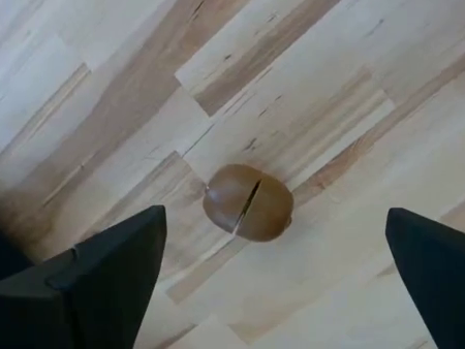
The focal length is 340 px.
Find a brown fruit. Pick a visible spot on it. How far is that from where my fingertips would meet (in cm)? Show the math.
Where the fingertips would meet: at (275, 225), depth: about 11.0 cm
Brown fruit: at (247, 200), depth: about 23.6 cm
Forward = object depth - fingertip depth = 23.6 - 11.0 = 12.6 cm
Right of the fingertips: about -0.8 cm
Down from the fingertips: about 0.5 cm
Total distance = sqrt(forward^2 + right^2 + down^2) = sqrt(12.6^2 + (-0.8)^2 + 0.5^2) = 12.6 cm
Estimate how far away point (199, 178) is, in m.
0.275
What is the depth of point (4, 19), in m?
0.258
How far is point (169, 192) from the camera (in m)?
0.279
